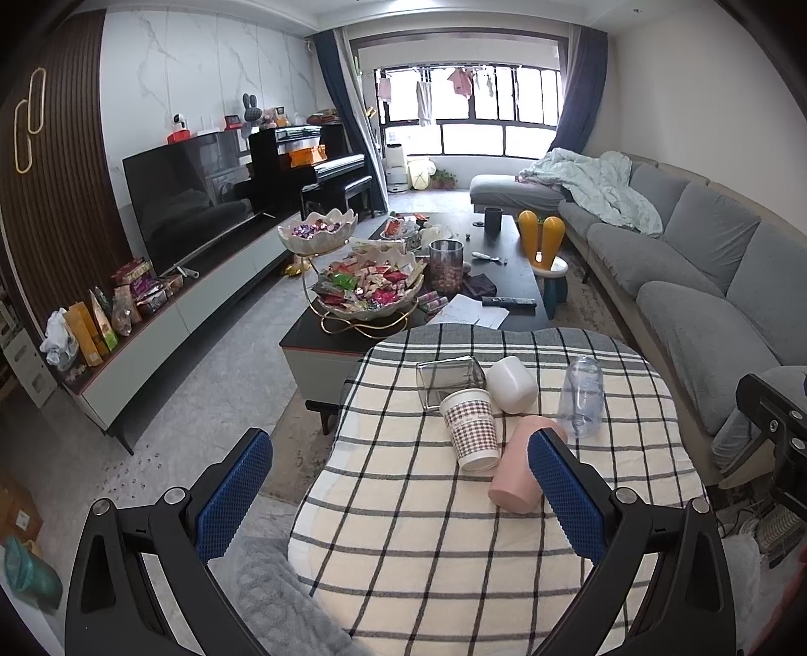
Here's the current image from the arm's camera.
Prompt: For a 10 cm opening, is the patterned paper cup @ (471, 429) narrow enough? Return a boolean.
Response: true

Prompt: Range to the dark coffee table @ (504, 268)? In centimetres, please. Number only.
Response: 102.7

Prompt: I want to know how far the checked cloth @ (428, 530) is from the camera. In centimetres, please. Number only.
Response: 31.4

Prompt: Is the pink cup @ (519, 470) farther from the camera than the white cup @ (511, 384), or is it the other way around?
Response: white cup

